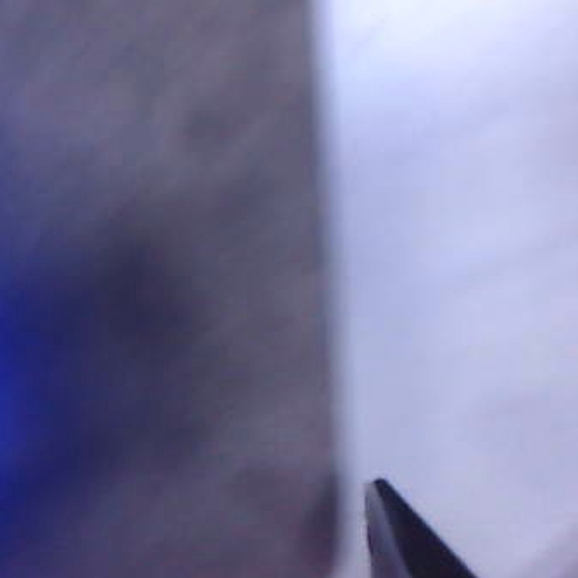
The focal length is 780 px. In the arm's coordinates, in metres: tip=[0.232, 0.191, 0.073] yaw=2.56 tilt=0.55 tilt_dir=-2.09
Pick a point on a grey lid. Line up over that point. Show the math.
Grey lid: at (76, 182)
Where the gripper would land: (136, 383)
Error right in the image ≈ -0.011 m
Error up in the image ≈ 0.036 m
Image right, in the arm's axes = (cos(yaw), sin(yaw)) = (cos(2.56), sin(2.56)) = (-0.836, 0.549)
Image up, in the arm's axes = (-sin(yaw), cos(yaw)) = (-0.549, -0.836)
Move = error right · image right + error up · image up = -0.011 · (-0.836, 0.549) + 0.036 · (-0.549, -0.836) = (-0.011, -0.036) m
Goal = tip + move = (0.232, 0.191) + (-0.011, -0.036) = (0.221, 0.155) m
Distance to move = √((-0.011)² + (-0.036)²) = 0.038 m
Already lined up (within 0.02 m)? 0.038 ≥ 0.02, so no
